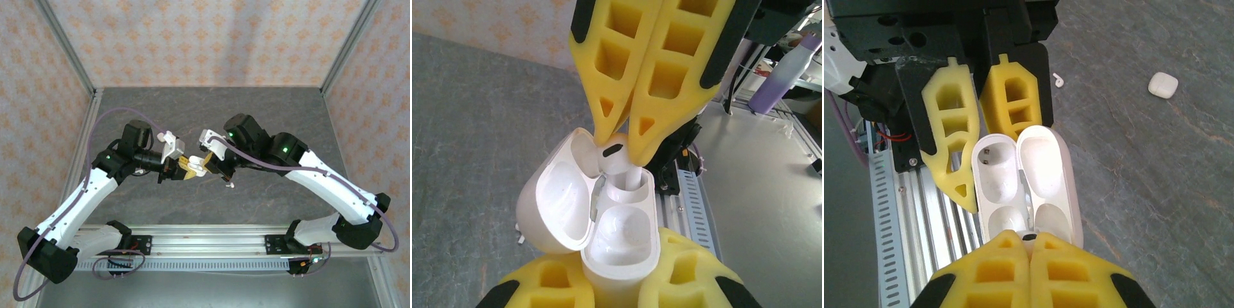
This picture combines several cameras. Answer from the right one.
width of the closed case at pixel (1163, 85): 46 millimeters.
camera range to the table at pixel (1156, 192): 391 millimeters.
